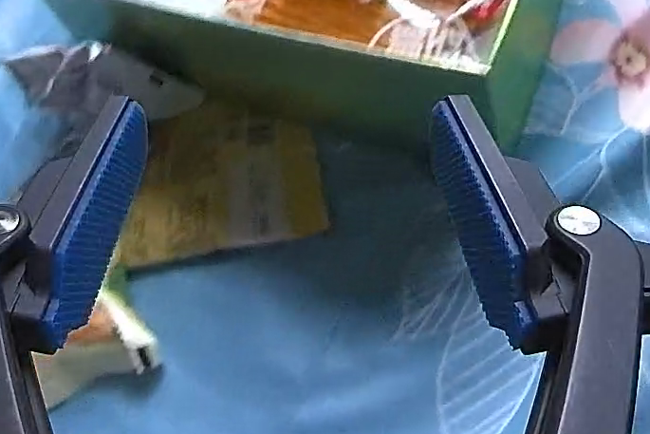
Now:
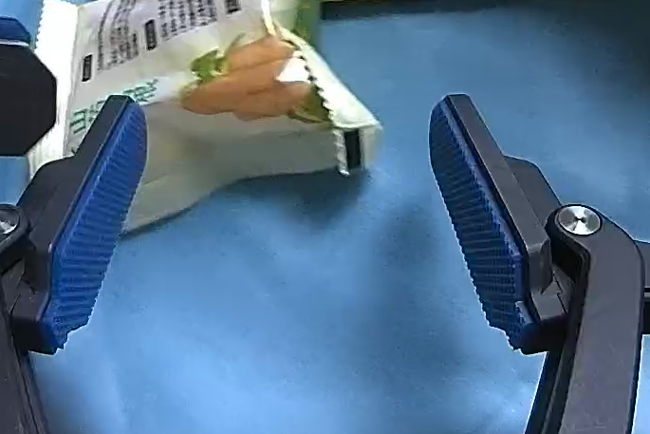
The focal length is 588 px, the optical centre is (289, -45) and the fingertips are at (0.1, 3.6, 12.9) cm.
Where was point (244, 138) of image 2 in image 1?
[87, 355]
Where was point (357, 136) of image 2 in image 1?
[145, 350]
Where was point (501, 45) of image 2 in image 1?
[232, 285]
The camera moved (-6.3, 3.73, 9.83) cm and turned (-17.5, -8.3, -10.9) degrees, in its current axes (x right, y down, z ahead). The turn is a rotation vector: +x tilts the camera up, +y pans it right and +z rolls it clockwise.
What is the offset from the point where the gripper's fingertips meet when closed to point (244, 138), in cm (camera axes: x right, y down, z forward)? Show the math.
In image 1: (87, 355)
Lens distortion: too large to triangulate
Depth by eye: about 13.7 cm
Right of the camera = (x - centre x) * depth / focal length = (244 - 289) * 13.7 / 588 = -1.0 cm
Down from the camera = (y - centre y) * depth / focal length = (138 - (-45)) * 13.7 / 588 = 4.3 cm
Offset = (right, down, depth) - fingertips = (-1.0, 4.3, 13.7) - (0.1, 3.6, 12.9) = (-1.1, 0.7, 0.8) cm
Between the fingers? maybe
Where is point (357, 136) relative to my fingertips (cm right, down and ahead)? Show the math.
In image 1: (145, 350)
Lens distortion: too large to triangulate
Depth by eye: about 12.8 cm
Right of the camera: about 1.5 cm
Down from the camera: about 4.1 cm
Offset = (right, down, depth) - fingertips = (1.5, 4.1, 12.8) - (0.1, 3.6, 12.9) = (1.4, 0.5, -0.1) cm
Between the fingers? yes
